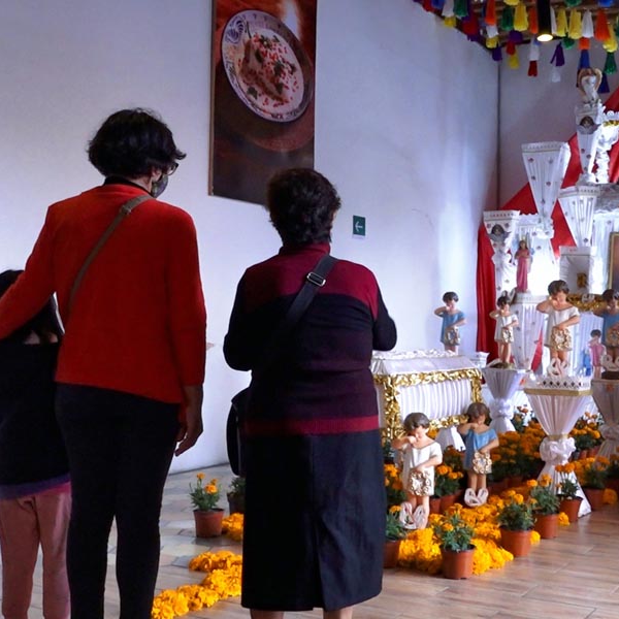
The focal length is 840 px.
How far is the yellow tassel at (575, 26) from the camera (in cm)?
887.5
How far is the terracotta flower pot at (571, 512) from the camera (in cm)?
471.9
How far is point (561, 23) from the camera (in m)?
8.805
